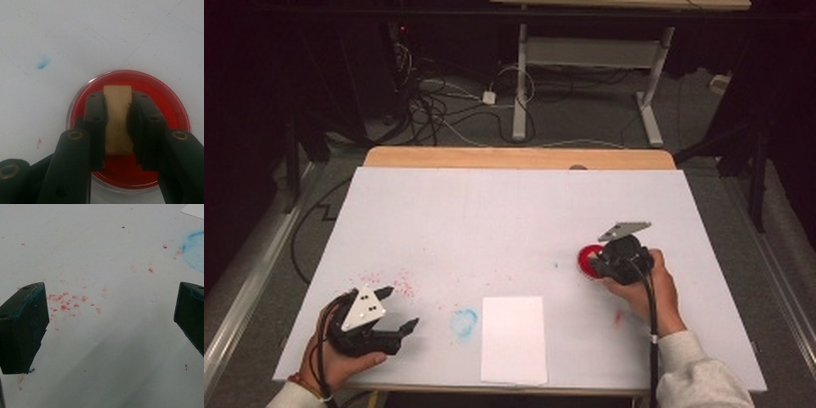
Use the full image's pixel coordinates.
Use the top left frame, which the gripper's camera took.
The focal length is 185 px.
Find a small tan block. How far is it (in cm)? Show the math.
Position in the image: (117, 118)
Edges: (117, 85), (118, 154)
Size in the image = √((118 − 117)² + (154 − 85)²) = 69 px
Physical size ≈ 3.7 cm
Distance from the camera = focal length × physical size / size in the image = 185 × 3.7 / 69 = 9.9 cm
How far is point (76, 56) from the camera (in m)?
0.15
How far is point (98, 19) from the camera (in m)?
0.16
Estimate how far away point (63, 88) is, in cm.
13.7
